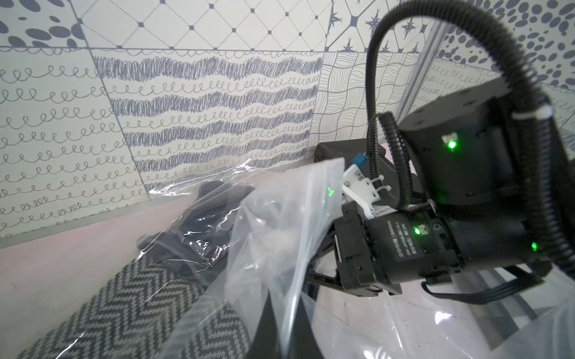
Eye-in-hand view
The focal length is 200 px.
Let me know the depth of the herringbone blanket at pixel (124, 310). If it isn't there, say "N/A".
239mm
